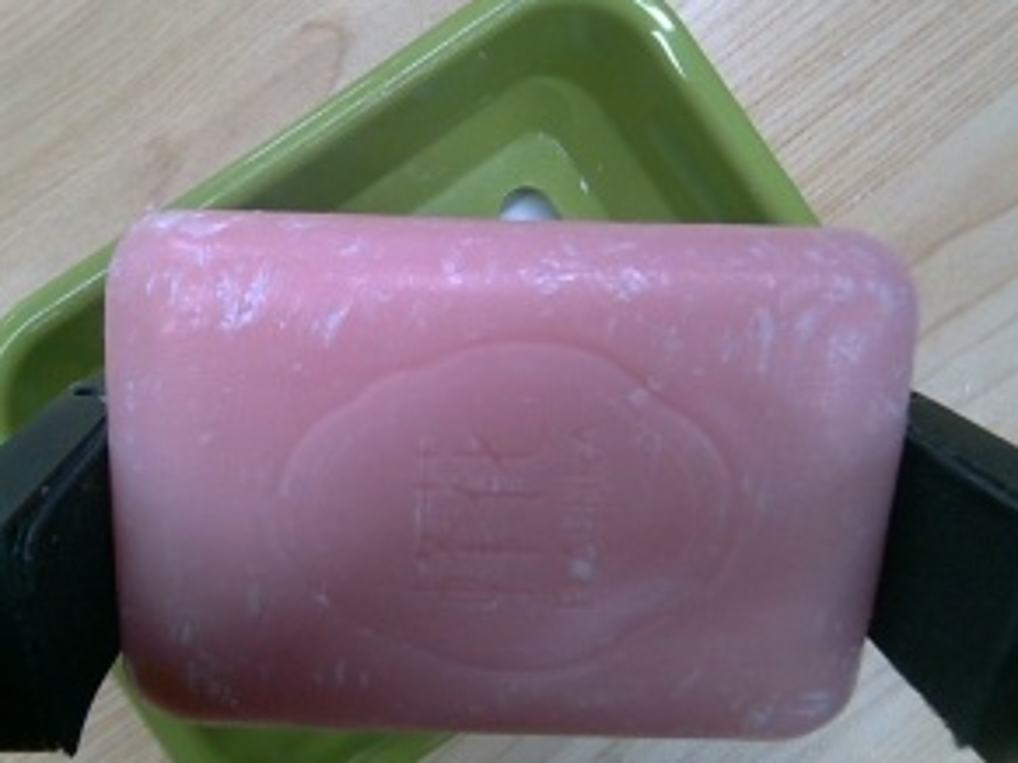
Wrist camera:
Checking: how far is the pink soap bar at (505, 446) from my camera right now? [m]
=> 0.068 m
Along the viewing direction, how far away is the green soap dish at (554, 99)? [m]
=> 0.131 m
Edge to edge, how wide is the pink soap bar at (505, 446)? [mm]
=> 49 mm
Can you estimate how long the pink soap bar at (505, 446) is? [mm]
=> 75 mm
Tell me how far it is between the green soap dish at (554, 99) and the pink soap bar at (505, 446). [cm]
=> 8.5 cm
